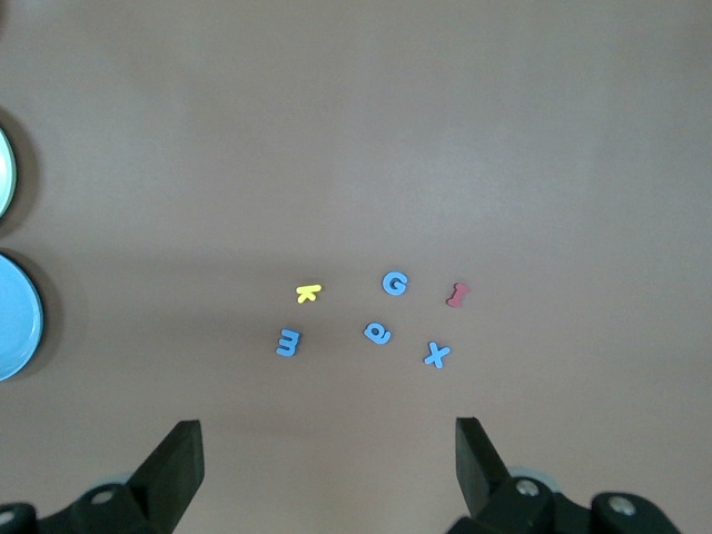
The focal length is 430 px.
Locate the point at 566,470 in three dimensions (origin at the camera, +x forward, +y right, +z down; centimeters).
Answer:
(60.3, 29.5, 28.4)

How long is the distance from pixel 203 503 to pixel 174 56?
2.080 feet

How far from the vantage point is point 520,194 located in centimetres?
56.3

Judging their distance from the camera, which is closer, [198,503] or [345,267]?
[345,267]

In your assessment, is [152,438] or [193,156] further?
[152,438]

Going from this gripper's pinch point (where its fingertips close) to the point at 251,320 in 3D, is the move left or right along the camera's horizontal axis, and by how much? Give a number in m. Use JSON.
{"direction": "left", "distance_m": 0.137}

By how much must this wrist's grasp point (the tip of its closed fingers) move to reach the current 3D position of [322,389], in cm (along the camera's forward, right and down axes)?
(44.2, -4.0, 11.1)

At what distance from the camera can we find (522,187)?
1.843ft

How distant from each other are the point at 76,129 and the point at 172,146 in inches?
5.37

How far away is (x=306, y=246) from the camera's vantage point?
0.58 metres

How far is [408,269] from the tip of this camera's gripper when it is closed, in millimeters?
429

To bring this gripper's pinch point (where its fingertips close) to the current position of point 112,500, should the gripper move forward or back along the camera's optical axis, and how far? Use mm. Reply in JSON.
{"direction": "back", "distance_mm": 62}

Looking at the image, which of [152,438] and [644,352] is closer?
[644,352]

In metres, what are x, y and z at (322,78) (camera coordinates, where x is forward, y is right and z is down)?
(0.558, -0.047, -0.248)

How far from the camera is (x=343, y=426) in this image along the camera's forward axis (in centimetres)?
61.1

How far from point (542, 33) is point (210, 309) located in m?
0.57

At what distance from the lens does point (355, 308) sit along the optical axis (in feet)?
1.94

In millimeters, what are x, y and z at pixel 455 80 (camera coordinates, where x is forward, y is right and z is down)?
(550, 125, -242)

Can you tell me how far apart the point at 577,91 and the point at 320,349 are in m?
0.48

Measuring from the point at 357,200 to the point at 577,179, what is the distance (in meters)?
0.29

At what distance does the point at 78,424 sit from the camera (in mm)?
629

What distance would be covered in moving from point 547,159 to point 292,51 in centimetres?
36.1

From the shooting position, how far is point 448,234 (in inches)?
22.58

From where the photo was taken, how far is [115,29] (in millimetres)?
563

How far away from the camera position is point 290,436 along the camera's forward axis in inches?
24.25
